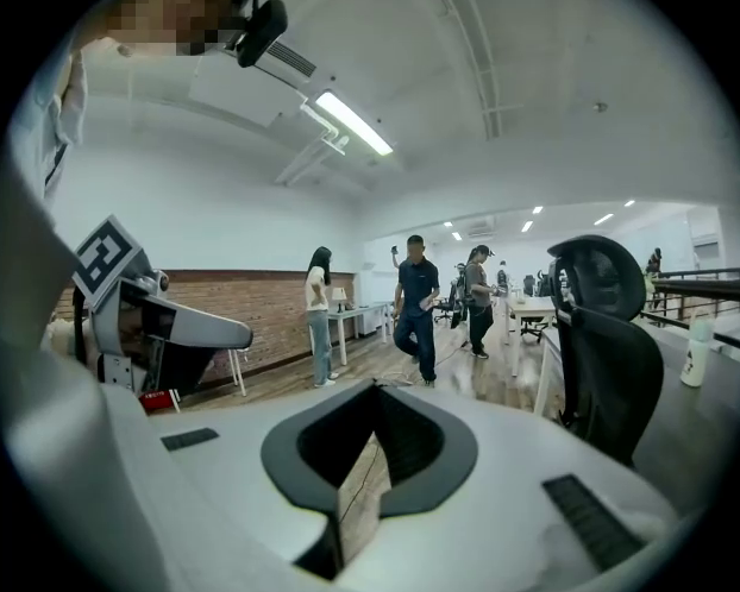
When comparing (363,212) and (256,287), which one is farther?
(363,212)

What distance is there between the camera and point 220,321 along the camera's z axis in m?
0.13

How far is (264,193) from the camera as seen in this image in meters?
2.14

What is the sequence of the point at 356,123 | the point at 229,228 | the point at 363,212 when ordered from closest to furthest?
the point at 356,123 < the point at 229,228 < the point at 363,212

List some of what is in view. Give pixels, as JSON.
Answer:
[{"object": "chair", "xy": [608, 345]}]

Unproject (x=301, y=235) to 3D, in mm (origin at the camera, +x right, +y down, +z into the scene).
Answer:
(-1098, -954, 2684)

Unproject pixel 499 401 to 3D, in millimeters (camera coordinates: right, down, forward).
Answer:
(1122, 938, 1242)

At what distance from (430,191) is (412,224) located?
0.63m

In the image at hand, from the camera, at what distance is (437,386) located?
1.69m

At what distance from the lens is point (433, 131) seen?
1.96 m

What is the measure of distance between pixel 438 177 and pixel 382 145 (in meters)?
1.25

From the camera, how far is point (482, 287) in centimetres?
199.1

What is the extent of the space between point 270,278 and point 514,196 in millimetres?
3703

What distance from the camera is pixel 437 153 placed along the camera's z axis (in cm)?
243.1

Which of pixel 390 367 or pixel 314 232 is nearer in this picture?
pixel 390 367

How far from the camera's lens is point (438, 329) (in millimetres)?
3776

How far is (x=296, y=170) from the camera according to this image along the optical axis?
83.41 inches

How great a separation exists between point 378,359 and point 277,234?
234.8 cm
